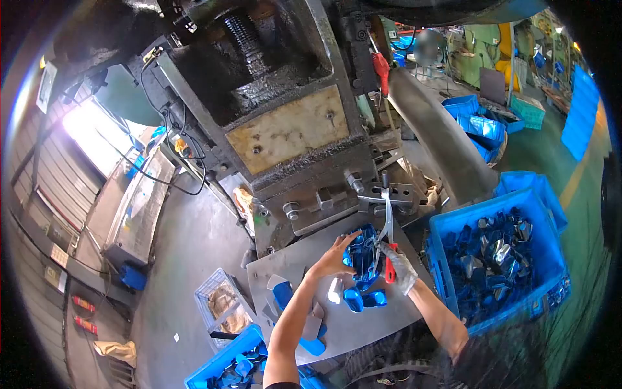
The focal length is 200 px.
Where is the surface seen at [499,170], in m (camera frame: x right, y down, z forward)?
(1.657, -0.281, 1.189)

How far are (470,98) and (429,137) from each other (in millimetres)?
1041

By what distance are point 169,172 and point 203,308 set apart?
3.02 meters

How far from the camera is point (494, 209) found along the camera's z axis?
1.505 ft

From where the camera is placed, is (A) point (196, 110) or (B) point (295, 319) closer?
(A) point (196, 110)

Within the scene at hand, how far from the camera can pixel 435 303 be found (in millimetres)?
321

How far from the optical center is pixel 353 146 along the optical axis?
14.72 inches

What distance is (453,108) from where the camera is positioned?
1575 mm

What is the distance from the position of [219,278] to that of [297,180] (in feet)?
4.98

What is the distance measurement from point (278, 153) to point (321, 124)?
93mm

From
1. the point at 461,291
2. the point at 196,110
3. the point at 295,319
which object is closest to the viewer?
the point at 196,110

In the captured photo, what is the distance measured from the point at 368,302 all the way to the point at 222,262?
170.7cm

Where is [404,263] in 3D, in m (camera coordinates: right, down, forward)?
(0.191, 0.131, 0.376)

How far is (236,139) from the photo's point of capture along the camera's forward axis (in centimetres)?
30.4

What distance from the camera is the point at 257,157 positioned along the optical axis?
0.34 m

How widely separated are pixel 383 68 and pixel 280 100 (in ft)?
0.88

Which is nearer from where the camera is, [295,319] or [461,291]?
[295,319]

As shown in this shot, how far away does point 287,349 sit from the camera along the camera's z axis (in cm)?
30.0

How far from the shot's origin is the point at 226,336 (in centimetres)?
66.3

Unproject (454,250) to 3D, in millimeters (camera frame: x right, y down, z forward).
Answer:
(439, 153, 496)

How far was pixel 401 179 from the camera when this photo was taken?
610 mm

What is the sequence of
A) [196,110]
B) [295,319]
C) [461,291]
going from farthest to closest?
[461,291]
[295,319]
[196,110]
